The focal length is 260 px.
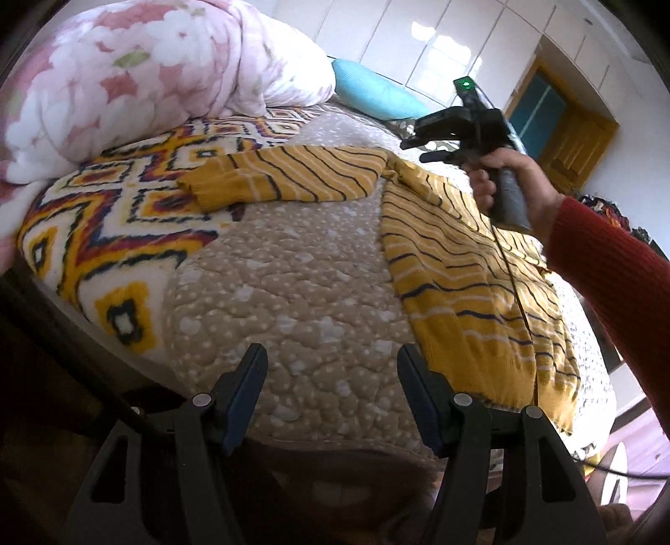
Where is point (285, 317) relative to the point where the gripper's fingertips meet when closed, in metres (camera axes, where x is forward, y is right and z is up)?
(0.021, -0.028, 0.013)

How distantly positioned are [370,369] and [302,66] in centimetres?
61.5

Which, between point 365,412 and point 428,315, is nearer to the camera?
point 365,412

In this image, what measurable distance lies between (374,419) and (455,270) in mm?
190

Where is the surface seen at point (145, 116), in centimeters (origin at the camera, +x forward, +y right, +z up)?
(22.5, -25.5, 22.3)

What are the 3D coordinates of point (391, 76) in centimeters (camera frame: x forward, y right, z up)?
(160.6, 48.5, 170.9)

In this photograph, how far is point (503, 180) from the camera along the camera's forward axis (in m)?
0.22

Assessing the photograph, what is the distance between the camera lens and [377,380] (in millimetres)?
154

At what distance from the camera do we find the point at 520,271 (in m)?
0.37

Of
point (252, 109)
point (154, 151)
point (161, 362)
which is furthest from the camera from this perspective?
point (252, 109)

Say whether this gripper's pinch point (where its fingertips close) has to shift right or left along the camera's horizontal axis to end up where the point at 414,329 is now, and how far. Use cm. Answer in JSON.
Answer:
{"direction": "right", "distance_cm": 6.0}

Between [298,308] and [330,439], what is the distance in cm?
8.3

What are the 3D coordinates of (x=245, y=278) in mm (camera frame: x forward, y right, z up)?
(158, -56, 2)

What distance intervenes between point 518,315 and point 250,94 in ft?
1.81

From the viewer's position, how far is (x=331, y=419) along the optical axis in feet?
0.44

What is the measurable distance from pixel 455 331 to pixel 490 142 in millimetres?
217

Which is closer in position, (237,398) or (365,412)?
(237,398)

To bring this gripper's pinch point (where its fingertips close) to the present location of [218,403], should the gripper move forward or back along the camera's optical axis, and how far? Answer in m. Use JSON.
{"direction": "back", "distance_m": 0.060}

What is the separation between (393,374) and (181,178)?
269 mm

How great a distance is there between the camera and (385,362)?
0.16 m

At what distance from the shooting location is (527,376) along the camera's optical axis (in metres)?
0.20

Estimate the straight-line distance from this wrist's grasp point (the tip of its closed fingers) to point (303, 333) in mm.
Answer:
27

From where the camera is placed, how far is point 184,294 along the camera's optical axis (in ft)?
0.44

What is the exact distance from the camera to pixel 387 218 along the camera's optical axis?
0.30 meters

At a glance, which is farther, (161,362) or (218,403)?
(161,362)

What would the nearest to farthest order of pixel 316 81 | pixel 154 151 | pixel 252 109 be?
1. pixel 154 151
2. pixel 252 109
3. pixel 316 81

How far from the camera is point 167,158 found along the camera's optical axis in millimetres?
253
